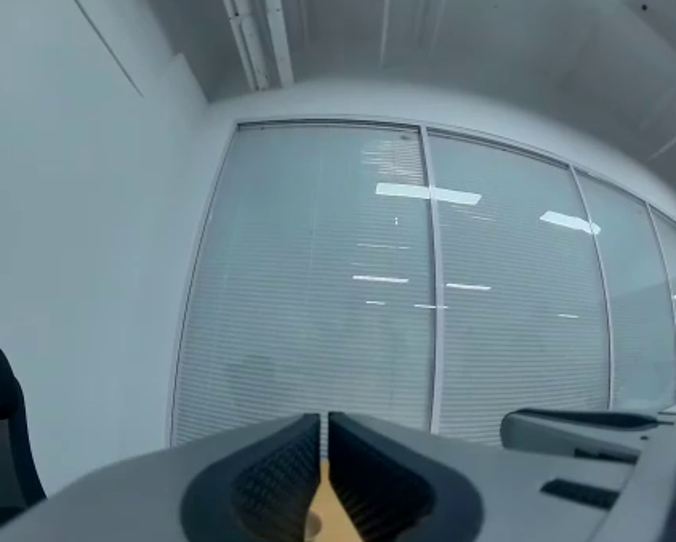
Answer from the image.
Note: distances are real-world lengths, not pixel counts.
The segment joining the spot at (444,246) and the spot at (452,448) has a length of 106.5 centimetres.
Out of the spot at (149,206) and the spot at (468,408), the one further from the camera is the spot at (149,206).
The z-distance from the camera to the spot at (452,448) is 6.2 centimetres.
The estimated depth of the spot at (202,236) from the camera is 103.2 centimetres.
